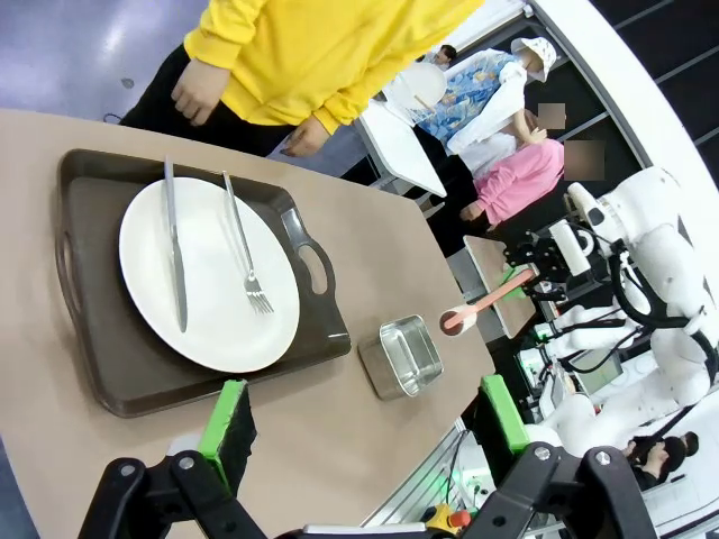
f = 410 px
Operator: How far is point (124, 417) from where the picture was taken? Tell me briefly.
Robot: I'd estimate 30.4cm.
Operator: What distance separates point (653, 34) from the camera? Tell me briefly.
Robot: Estimated at 273.5cm.
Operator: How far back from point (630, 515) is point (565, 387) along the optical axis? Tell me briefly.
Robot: 234.4cm, approximately.
